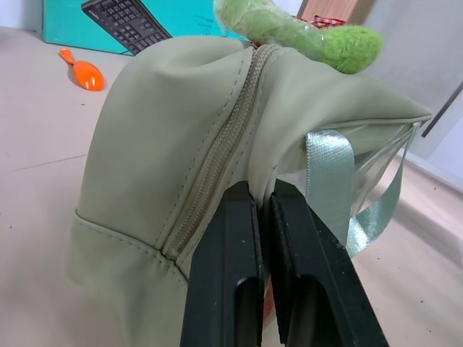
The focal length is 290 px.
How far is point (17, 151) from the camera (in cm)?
25.8
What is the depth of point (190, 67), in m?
0.106
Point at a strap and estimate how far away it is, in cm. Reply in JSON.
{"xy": [330, 153], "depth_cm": 10.0}
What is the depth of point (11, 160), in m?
0.246
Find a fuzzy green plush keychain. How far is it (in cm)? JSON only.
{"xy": [348, 47], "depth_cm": 13.6}
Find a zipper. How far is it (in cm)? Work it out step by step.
Position in the image: (226, 142)
Opposite edges: (171, 258), (270, 44)
Apparent size = sqrt((270 - 171)**2 + (258 - 44)**2) = 236 px
Real size ~ 9.3 cm
Distance from the camera = focal length * real size / apparent size = 290 * 9.3 / 236 = 11.4 cm
